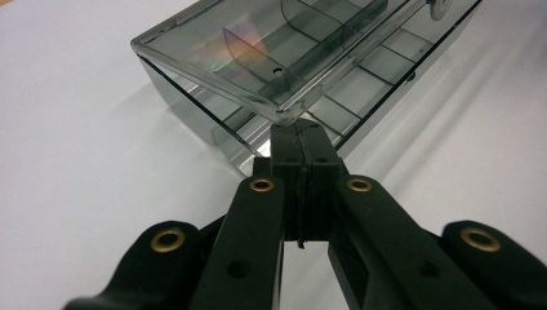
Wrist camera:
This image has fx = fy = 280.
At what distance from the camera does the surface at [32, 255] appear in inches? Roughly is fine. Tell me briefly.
6 inches or so.

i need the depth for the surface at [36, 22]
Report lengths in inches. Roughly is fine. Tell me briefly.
Depth: 10 inches.

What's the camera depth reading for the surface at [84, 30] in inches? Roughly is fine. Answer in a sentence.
That's 9 inches.

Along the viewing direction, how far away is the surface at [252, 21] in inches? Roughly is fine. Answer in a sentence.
The camera is 8 inches from the surface at [252, 21].

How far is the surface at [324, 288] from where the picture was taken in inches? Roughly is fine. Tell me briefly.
Around 5 inches.

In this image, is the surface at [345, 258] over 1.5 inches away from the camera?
Yes

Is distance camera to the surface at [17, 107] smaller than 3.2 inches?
No

